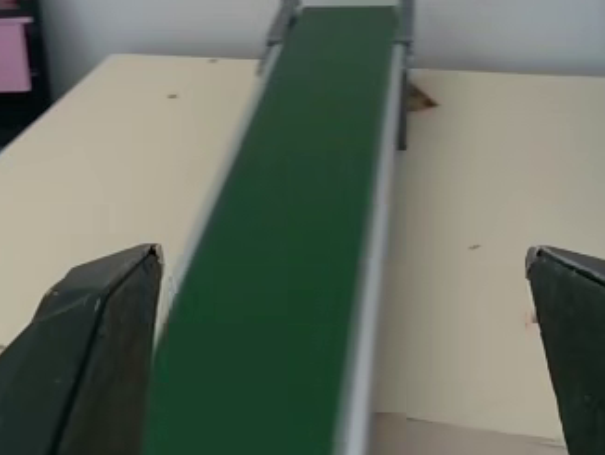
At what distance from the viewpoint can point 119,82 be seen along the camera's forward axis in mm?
654

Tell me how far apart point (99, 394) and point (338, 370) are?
8.34 inches

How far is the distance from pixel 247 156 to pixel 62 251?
138 mm

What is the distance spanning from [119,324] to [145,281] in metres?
0.014

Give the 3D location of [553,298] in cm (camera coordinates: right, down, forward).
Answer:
(3.3, 0.9, 9.7)

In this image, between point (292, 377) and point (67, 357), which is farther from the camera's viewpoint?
point (292, 377)

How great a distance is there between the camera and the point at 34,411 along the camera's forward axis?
0.211 feet

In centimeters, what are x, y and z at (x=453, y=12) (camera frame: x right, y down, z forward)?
(12.5, -17.9, 60.7)

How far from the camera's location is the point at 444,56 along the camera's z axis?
62.8cm

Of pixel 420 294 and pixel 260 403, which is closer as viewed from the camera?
pixel 260 403

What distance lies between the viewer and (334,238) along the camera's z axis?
34.3cm

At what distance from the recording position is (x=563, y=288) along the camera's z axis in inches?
3.73

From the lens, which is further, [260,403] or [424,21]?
[424,21]

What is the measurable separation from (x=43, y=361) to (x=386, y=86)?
1.402 ft

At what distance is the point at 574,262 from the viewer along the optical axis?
0.092m

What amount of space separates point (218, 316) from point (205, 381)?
0.036 metres

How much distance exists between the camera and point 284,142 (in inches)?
16.63

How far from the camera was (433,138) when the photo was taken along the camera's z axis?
1.777 ft

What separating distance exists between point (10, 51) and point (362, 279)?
520mm

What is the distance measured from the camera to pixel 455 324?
1.263ft

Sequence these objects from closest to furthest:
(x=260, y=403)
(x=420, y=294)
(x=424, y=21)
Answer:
(x=260, y=403), (x=420, y=294), (x=424, y=21)

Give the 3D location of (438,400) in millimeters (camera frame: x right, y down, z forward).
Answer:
(64, 82, 345)

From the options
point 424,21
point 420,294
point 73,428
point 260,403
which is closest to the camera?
point 73,428
